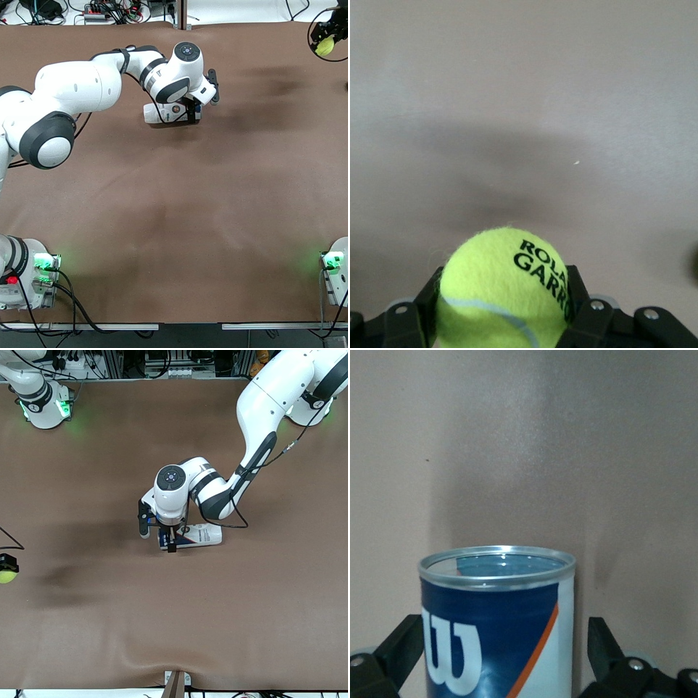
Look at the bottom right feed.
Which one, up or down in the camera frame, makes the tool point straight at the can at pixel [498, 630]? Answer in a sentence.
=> To point straight at the can at pixel [498, 630], the robot's hand shifts in its camera picture up.
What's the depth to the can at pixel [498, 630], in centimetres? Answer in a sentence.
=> From the lens, the can at pixel [498, 630] is about 10.7 centimetres away.
